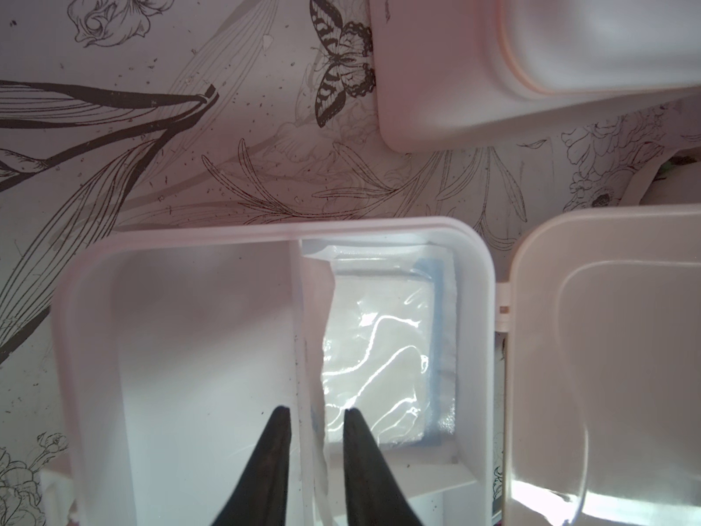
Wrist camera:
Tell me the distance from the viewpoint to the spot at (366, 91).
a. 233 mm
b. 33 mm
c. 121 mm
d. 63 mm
a. 233 mm
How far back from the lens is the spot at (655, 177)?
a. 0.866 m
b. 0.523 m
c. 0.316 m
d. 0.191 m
c. 0.316 m
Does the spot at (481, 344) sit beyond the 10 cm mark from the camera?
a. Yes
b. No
a. Yes
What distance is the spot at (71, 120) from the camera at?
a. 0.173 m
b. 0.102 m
a. 0.173 m
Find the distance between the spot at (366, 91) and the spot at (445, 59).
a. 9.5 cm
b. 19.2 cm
a. 9.5 cm
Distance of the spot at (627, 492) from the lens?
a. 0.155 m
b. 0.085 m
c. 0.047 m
a. 0.155 m
